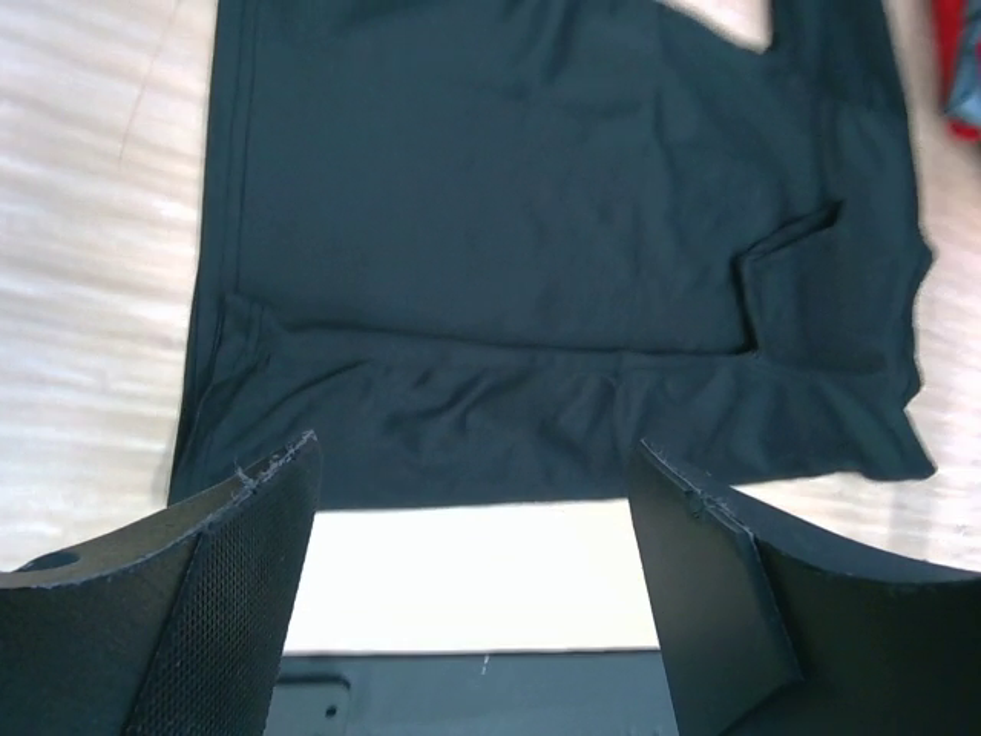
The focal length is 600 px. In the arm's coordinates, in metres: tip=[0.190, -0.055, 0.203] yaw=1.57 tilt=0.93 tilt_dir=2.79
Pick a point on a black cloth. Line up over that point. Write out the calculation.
Black cloth: pixel (518, 238)
Spot straight below the gripper: (331, 396)
Error right in the image: about 0.114 m
Error up in the image: about 0.094 m
Image right, in the arm's axes = (cos(yaw), sin(yaw)) = (cos(1.57), sin(1.57)) = (0.001, 1.000)
Image up, in the arm's axes = (-sin(yaw), cos(yaw)) = (-1.000, 0.001)
Move = error right * image right + error up * image up = 0.114 * (0.001, 1.000) + 0.094 * (-1.000, 0.001) = (-0.094, 0.114) m
Target = tip + move = (0.190, -0.055) + (-0.094, 0.114) = (0.096, 0.059) m
Distance to move = sqrt((-0.094)^2 + 0.114^2) = 0.148 m
Already lined up (within 0.02 m)? 0.148 >= 0.02, so no
